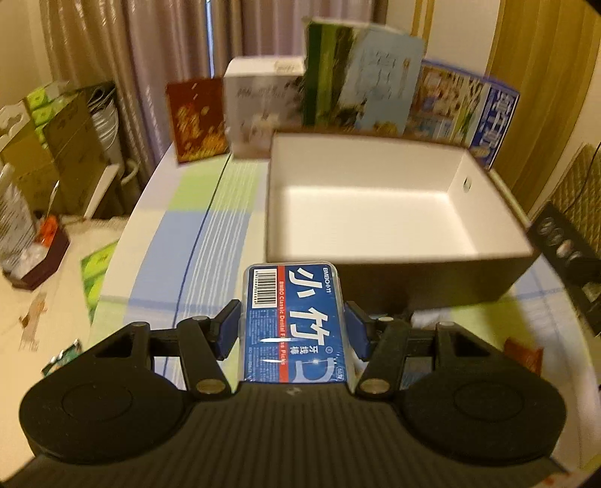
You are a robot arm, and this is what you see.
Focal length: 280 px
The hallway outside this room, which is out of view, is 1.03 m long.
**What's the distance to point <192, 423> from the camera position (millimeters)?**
47 millimeters.

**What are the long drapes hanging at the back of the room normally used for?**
They are normally used to cover a window and block light.

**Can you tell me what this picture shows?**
A black gripper holds a blue package with a barcode over a table with a checked cloth, where an open box with a white inside sits in front of several upright boxes.

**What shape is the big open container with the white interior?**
Rectangular, like a shallow box

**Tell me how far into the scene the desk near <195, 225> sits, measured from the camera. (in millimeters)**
416 millimeters.

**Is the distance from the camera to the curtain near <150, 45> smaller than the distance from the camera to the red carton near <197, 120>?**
No.

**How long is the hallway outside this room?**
The hallway is 1.03 m long.

